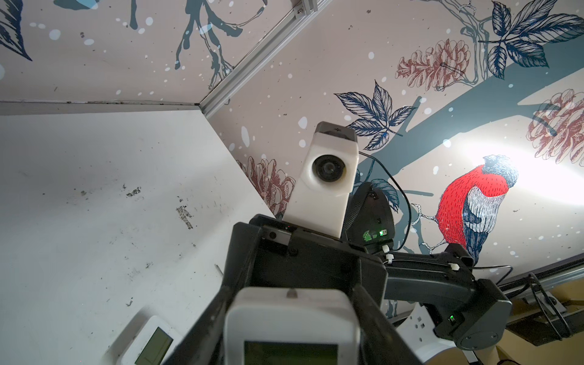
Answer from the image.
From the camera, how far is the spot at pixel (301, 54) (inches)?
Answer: 23.6 in
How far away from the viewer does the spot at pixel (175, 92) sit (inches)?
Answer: 21.1 in
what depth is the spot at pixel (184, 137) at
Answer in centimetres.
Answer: 50.3 cm
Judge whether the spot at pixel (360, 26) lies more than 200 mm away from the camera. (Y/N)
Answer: Y
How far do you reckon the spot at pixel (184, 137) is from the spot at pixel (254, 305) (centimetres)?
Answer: 50.9 cm
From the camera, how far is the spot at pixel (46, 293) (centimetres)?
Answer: 20.9 cm
